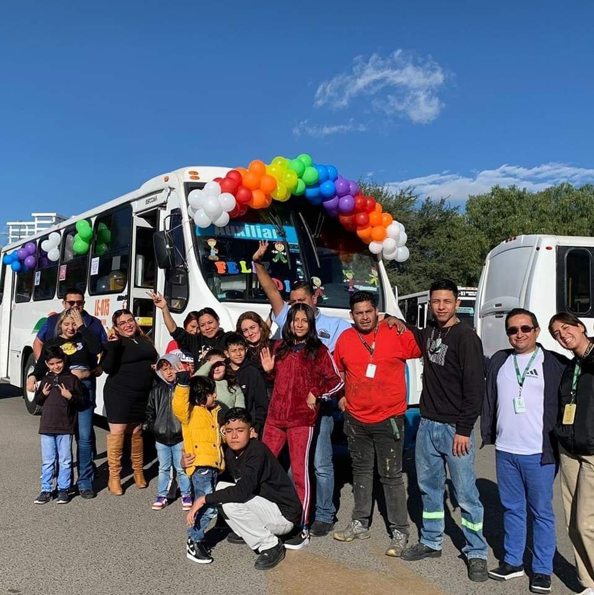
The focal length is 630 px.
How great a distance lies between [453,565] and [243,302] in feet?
10.2

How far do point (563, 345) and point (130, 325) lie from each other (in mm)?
3868

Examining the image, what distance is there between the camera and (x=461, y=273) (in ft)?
106

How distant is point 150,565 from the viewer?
4.34 metres

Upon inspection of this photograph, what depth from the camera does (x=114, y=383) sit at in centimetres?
598

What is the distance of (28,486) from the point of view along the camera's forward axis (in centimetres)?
622

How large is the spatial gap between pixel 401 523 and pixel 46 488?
325cm

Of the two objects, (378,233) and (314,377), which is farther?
(378,233)

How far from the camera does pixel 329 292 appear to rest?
21.9ft

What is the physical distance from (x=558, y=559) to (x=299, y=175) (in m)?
4.25

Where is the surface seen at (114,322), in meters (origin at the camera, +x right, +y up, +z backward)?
(-1.77, -0.24, -6.08)

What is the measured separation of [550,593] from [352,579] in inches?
48.8

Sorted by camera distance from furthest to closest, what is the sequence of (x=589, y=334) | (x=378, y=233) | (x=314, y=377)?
(x=589, y=334), (x=378, y=233), (x=314, y=377)

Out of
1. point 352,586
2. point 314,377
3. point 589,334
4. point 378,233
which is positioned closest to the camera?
point 352,586

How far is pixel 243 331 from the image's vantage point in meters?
5.32

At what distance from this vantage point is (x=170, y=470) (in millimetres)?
5723

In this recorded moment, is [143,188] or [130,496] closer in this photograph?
[130,496]

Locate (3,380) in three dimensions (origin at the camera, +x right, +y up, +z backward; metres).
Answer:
(-7.43, -2.09, -15.85)

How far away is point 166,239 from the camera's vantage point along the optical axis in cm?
654

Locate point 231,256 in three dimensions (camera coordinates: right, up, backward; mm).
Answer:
(-667, 423, -6430)

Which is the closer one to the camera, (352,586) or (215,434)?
(352,586)

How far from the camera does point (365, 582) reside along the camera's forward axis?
4074mm

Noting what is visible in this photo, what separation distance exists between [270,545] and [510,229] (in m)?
28.0
